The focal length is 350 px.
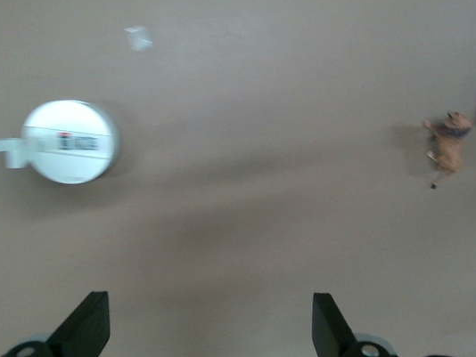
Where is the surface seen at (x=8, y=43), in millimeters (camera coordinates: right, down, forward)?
(-320, -189, 469)

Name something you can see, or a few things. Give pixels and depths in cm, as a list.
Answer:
- lion statue (447, 147): 54.2 cm

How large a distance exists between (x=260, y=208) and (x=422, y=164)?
0.889 ft

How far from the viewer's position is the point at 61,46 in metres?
0.47

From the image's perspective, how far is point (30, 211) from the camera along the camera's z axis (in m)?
0.53

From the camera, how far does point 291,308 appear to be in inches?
23.64

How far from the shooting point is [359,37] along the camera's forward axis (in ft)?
1.65

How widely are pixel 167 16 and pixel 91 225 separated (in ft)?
1.10

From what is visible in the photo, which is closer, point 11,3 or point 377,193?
point 11,3

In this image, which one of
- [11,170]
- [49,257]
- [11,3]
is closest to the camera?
[11,3]

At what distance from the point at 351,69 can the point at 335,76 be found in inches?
0.96

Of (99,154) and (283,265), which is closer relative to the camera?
(99,154)

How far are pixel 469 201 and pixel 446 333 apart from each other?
25.1 cm

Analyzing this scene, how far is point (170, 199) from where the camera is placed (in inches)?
21.22

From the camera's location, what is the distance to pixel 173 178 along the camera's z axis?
1.744 feet

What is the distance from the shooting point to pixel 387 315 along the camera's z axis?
0.62m

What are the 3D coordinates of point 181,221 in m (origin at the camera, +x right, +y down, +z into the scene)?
(-0.090, 0.068, 0.549)

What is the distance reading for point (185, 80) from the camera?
498 mm
